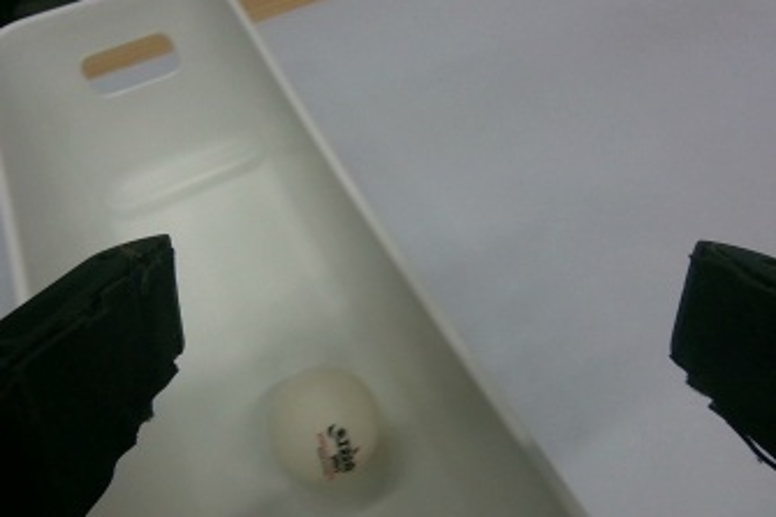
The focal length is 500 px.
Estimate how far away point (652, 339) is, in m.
0.21
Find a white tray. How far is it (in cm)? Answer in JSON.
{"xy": [186, 156], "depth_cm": 27.2}
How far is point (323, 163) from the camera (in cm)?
16.5
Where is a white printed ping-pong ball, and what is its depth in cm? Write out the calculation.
Position in the image: (323, 406)
Edge pixels: (325, 369), (325, 483)
Size in pixels = 483 - 369 = 114 px
Actual size ≈ 3.7 cm
Distance = focal length · actual size / size in pixels = 500 · 3.7 / 114 = 16.2 cm
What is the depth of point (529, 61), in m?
0.31
